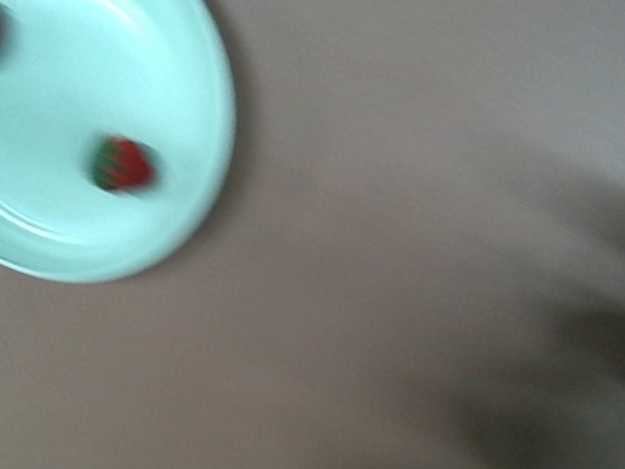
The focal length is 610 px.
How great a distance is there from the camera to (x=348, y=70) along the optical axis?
1.078 ft

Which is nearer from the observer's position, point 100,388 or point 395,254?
point 395,254

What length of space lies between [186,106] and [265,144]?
1.86 inches

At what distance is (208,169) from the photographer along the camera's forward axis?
32.9 cm

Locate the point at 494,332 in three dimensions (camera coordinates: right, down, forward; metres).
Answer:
(0.109, 0.059, 0.362)

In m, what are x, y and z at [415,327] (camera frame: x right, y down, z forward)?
(0.062, 0.057, 0.364)

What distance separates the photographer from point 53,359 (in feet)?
1.275

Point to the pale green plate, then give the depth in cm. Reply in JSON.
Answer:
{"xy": [180, 28], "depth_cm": 32.0}

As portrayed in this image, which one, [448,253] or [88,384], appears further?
[88,384]

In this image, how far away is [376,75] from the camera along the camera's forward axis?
1.077 ft

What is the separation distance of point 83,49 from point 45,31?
22mm

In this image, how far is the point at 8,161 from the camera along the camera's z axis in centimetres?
34.8

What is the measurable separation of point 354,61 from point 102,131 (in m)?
0.144

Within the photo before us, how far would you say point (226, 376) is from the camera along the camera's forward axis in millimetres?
382

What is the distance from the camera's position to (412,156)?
0.338m

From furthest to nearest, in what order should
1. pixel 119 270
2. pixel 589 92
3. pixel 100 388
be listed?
pixel 100 388, pixel 119 270, pixel 589 92

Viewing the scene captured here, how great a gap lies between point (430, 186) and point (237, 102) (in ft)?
0.380

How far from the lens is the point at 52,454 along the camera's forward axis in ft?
1.346
